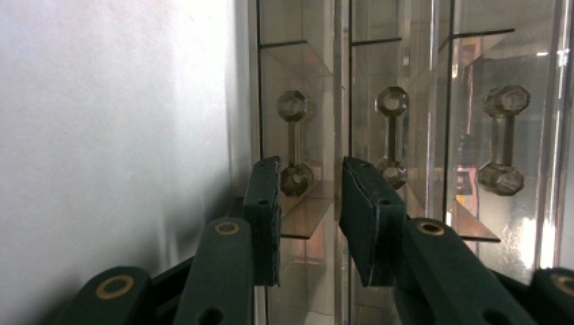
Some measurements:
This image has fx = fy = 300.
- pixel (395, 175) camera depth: 90 millimetres.
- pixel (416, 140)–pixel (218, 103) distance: 63 millimetres.
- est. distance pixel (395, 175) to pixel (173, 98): 67 millimetres.
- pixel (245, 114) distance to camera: 96 millimetres.
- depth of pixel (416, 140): 93 millimetres.
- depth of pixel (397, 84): 93 millimetres.
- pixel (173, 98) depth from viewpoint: 72 millimetres.
